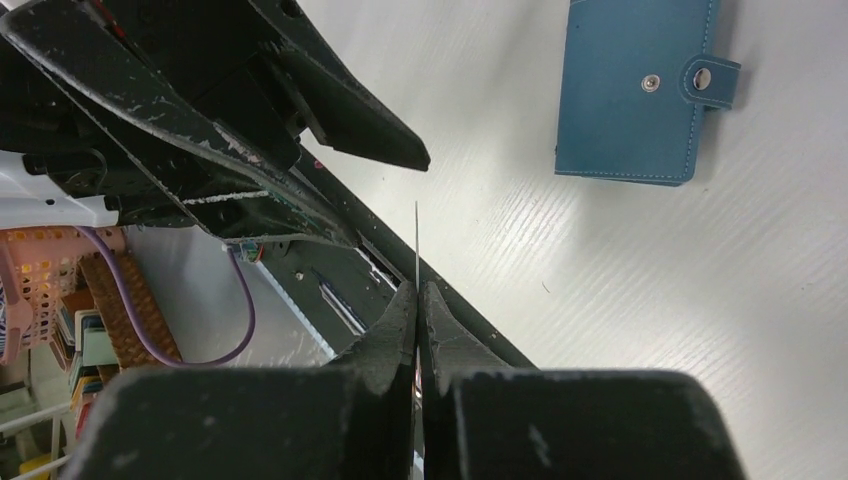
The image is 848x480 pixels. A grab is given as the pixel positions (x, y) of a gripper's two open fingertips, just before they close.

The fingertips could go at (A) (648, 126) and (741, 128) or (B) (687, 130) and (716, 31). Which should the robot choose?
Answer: B

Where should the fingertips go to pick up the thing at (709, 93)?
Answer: [[663, 81], [746, 83]]

